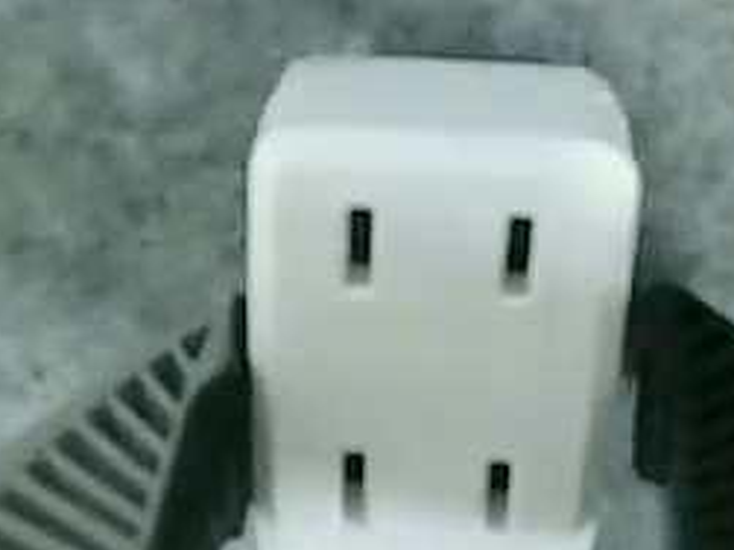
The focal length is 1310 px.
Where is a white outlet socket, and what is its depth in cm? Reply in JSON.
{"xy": [443, 185], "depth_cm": 10.0}
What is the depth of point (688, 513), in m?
0.093
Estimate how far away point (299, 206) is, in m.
0.102
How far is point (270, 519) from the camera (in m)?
0.115
